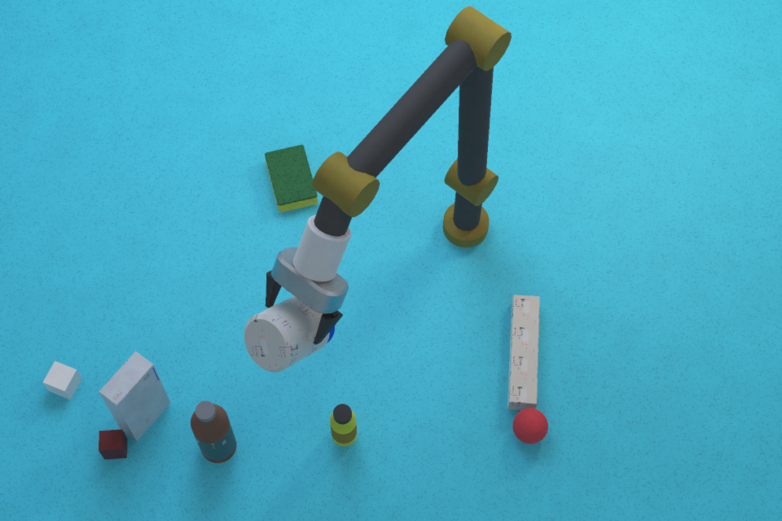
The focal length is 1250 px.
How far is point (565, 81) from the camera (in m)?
2.399
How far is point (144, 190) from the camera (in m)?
2.289
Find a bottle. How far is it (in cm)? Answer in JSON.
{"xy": [213, 432], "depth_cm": 194.4}
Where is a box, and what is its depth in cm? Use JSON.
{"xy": [524, 352], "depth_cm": 211.2}
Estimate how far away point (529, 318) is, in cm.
214.0
